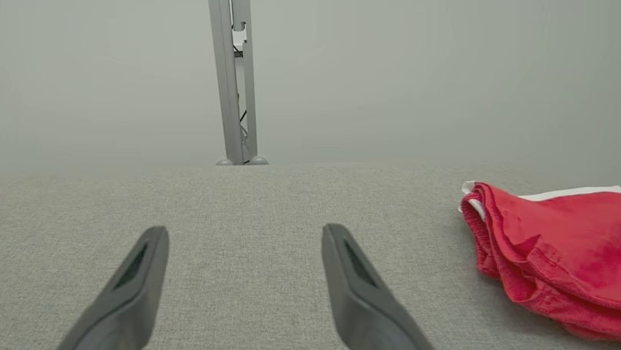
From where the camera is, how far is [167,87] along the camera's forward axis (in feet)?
2.337

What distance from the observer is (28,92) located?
0.683 m

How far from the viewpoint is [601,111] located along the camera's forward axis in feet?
2.648

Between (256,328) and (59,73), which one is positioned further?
(59,73)

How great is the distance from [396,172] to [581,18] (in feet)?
1.621

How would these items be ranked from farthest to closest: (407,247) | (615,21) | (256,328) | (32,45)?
(615,21) > (32,45) > (407,247) > (256,328)

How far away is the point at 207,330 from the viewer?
0.246m

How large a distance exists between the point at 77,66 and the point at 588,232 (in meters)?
0.778

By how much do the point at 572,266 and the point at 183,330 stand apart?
258 mm

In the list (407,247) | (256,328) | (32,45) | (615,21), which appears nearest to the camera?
(256,328)

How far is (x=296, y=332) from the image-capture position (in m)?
0.250

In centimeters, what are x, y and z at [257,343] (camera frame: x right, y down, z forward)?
(-3.4, 11.1, 24.1)

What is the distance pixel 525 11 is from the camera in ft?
2.336

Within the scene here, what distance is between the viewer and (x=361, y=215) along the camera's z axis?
1.248 ft

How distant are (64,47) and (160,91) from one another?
0.191 m

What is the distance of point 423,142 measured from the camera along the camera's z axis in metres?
0.816

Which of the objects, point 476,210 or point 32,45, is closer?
point 476,210

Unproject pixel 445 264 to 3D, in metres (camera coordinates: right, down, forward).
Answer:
(0.105, 0.072, 0.323)

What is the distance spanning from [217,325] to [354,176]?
26.5cm

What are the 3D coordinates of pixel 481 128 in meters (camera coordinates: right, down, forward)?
(0.322, -0.087, 0.810)

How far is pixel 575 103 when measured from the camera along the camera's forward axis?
2.612 feet

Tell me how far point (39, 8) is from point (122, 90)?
19.7 centimetres

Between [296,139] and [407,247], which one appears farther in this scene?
[296,139]
